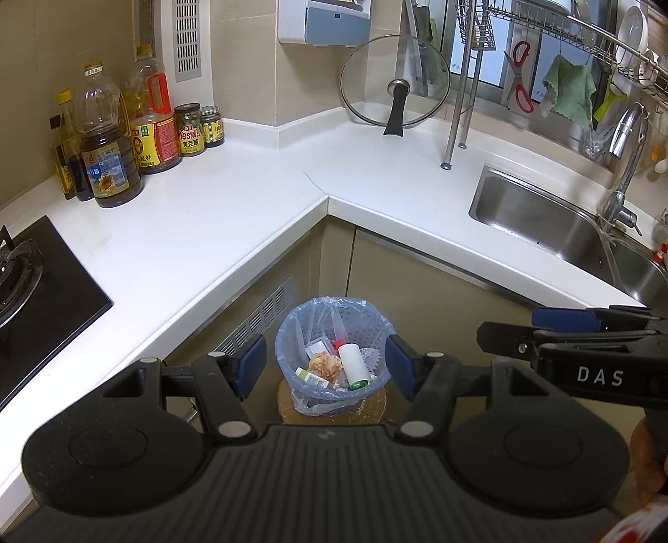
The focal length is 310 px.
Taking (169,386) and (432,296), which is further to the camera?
(432,296)

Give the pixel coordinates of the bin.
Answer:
[334, 355]

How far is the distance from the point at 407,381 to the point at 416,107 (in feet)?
3.275

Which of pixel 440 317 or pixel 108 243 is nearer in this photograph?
pixel 108 243

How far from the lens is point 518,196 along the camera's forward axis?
2.485 ft

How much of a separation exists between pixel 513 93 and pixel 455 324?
671 mm

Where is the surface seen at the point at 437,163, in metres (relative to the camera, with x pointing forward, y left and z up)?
(0.709, -0.277, 0.253)

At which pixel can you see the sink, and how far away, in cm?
(542, 217), 73.9 cm

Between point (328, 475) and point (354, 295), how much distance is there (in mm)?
638

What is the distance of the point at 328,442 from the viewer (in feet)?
0.185

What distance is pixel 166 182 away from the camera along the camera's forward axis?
0.569m

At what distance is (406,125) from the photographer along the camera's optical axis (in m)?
0.910

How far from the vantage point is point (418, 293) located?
1.881ft

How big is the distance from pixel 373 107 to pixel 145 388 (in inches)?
42.09

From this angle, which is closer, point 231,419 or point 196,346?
point 231,419

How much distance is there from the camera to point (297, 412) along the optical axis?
0.643 meters

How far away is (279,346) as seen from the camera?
584 millimetres

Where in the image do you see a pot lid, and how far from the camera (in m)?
[395,84], 0.738 m

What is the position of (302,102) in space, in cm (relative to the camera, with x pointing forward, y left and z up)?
(70.2, 5.7, 40.7)

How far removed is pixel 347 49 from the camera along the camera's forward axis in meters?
0.741
